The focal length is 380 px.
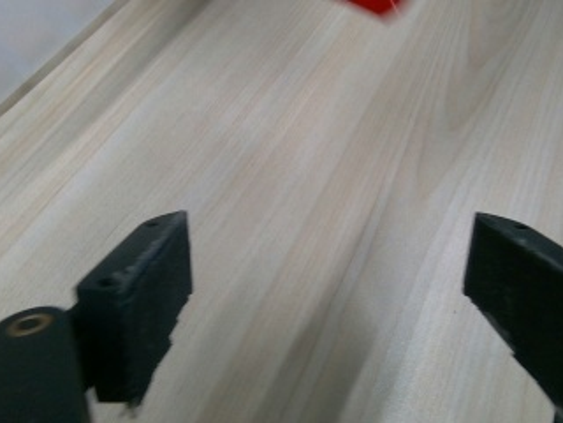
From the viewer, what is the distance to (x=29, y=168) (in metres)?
0.14

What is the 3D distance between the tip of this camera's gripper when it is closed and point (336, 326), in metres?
0.04

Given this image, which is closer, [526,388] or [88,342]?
[88,342]

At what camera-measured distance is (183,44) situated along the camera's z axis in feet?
0.56

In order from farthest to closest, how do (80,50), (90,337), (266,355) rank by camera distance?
(80,50) → (266,355) → (90,337)

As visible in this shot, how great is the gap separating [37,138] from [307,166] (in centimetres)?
10.3

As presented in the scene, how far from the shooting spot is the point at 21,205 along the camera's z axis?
137 mm

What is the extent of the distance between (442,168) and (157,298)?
13.1 cm

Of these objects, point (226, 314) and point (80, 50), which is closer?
point (226, 314)

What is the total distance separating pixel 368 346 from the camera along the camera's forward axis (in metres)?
0.13

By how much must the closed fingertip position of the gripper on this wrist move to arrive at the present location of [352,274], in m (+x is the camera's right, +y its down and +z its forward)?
(0.012, 0.015, 0.026)

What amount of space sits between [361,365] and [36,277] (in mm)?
112

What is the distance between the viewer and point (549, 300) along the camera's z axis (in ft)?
0.22

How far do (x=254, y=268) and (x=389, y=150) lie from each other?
7.7 cm

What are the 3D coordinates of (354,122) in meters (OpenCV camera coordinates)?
(0.032, -0.039, 0.165)

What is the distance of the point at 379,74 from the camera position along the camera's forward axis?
0.18 metres

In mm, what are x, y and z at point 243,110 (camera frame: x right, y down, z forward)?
(-16, -43, 162)

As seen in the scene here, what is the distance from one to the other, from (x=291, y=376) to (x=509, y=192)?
0.12 meters

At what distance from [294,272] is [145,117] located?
86 millimetres

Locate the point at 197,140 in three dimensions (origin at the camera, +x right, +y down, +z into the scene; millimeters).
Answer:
(-33, -28, 154)

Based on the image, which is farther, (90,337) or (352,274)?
(352,274)

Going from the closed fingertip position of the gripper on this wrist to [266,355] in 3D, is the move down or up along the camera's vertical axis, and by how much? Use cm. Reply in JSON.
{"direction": "down", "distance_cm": 4.0}

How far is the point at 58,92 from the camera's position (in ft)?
0.51

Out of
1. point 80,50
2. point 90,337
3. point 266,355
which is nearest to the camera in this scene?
point 90,337

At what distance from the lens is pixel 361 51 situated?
0.595ft

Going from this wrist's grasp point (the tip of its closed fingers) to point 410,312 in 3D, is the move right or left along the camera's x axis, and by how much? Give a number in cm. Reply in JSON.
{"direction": "right", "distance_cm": 3.3}

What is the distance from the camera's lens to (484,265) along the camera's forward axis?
0.08 meters
